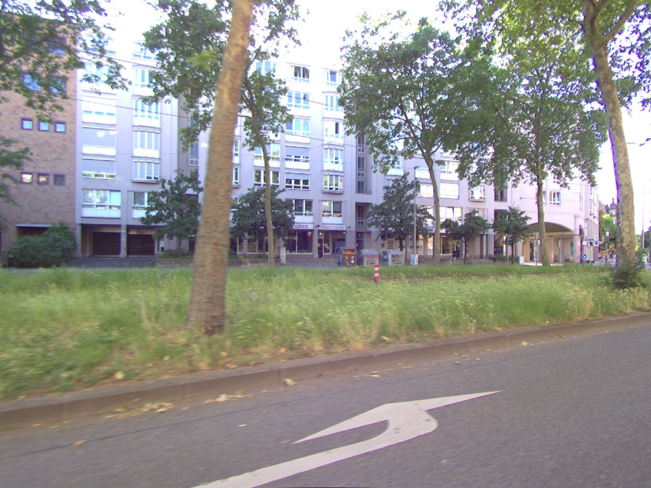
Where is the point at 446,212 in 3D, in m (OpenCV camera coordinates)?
(14.33, -3.64, 47.46)

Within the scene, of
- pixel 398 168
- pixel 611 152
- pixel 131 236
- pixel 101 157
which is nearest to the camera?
pixel 611 152

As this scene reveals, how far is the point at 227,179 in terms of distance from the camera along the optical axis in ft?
18.6

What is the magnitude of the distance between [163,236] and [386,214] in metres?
21.0

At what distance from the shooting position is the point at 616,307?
342 inches

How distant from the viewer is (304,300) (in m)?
7.06

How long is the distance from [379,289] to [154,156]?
34.9m

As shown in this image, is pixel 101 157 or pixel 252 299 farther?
pixel 101 157

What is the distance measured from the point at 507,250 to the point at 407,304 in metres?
48.0

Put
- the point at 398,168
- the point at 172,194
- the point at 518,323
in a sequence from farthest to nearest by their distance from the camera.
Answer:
the point at 398,168, the point at 172,194, the point at 518,323

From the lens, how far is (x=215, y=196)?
5.54 metres

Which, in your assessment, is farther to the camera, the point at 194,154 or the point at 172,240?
the point at 194,154

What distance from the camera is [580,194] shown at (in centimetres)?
6143

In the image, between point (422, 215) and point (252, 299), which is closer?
point (252, 299)

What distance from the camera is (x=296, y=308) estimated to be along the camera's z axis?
6822 mm

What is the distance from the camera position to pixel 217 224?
18.4 feet

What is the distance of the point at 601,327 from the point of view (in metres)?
7.48

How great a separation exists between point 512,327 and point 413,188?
108ft

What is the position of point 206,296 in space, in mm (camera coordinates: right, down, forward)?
(-1636, 692, 5523)

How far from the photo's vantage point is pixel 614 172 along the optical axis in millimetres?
12023

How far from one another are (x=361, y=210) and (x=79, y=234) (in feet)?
94.9

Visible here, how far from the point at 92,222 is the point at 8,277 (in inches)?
1096

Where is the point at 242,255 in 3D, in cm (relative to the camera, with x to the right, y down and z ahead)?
(-705, 98, 3411)
